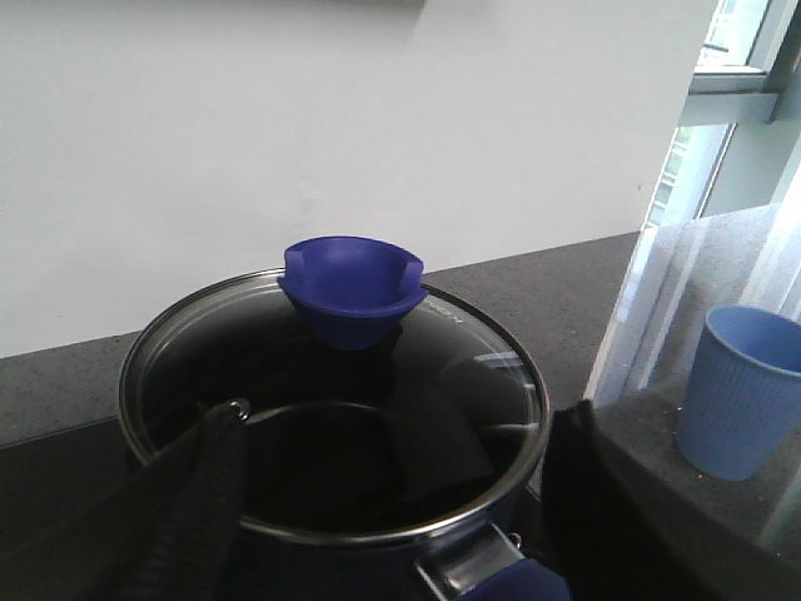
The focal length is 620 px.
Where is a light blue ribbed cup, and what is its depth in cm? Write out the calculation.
Pixel: (741, 407)
Edges: (725, 478), (766, 312)
Size in pixels = √((766 − 725)² + (478 − 312)²) = 171 px
Physical size ≈ 12.0 cm
Depth = focal length × physical size ÷ size in pixels = 620 × 12.0 ÷ 171 = 43.5 cm
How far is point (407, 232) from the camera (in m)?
0.597
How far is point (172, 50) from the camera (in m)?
0.412
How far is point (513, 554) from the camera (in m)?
0.202
